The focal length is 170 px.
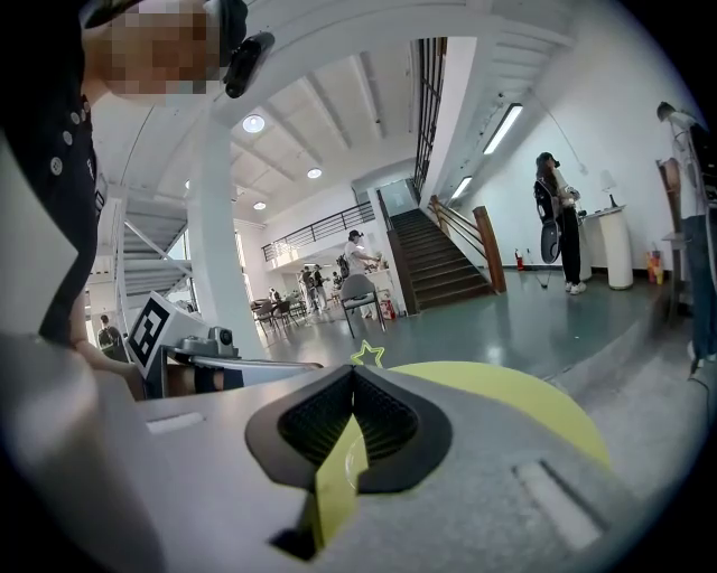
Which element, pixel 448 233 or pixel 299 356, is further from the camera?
pixel 448 233

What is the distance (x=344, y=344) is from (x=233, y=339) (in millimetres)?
1380

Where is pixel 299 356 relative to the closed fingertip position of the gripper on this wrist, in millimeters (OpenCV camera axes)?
(-693, 864, 1853)

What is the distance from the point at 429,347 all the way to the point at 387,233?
1673 mm

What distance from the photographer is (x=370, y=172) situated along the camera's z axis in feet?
20.573

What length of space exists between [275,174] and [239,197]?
6.319ft

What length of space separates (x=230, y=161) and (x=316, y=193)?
6676mm

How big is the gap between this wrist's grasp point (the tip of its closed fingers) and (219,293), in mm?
1048

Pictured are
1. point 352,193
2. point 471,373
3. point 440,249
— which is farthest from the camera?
point 352,193

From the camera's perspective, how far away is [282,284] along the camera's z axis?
24.330ft

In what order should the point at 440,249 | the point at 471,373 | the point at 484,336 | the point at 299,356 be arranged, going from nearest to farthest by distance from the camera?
the point at 471,373, the point at 484,336, the point at 299,356, the point at 440,249

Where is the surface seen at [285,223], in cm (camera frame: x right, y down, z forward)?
(-336.1, -282.9, 748.5)

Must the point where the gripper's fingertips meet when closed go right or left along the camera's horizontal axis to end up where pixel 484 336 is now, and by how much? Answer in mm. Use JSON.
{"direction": "right", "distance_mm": 1099}

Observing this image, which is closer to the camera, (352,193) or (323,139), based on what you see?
(323,139)

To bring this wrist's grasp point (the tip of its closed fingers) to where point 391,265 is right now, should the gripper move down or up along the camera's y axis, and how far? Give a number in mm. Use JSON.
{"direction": "up", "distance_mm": 304}

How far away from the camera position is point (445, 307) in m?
2.269

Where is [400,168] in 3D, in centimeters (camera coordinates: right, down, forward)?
(188.2, -485.1, 628.8)

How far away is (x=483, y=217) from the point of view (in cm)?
197.3

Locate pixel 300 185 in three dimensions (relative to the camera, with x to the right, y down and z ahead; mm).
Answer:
(-2506, -4440, 6910)

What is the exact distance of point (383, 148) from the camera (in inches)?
229.38

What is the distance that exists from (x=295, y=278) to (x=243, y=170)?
5027 mm

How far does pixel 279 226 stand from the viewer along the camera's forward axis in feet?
24.837

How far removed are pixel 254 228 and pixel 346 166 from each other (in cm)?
524.8

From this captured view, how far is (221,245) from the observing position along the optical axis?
88.2 cm

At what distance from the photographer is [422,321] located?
201.8 centimetres

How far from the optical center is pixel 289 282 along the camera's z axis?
7510 millimetres

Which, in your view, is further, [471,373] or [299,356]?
[299,356]
